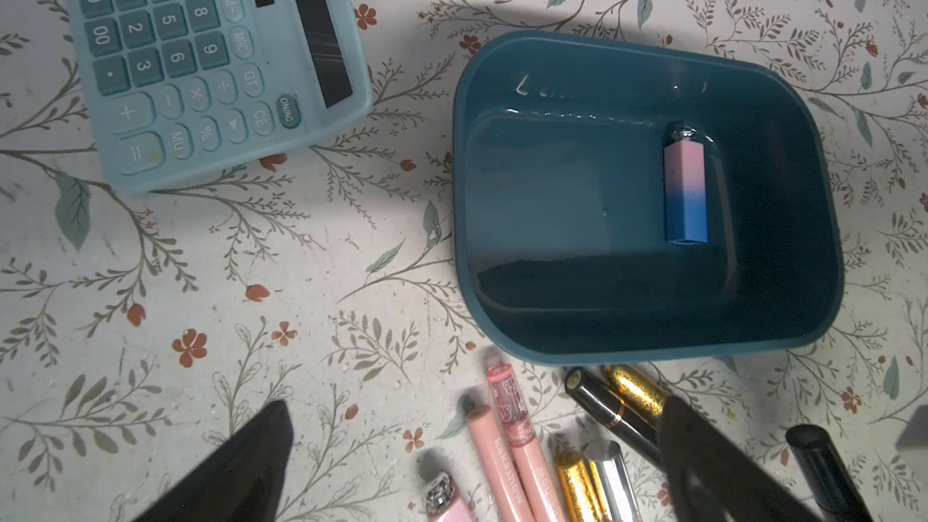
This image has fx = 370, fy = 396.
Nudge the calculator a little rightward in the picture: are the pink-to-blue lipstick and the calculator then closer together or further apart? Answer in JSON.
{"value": "closer together"}
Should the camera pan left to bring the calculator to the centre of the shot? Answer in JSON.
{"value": "yes"}
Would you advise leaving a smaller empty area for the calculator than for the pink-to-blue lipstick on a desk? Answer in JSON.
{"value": "no"}
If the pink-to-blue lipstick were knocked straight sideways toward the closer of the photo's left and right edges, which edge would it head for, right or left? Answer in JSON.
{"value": "right"}
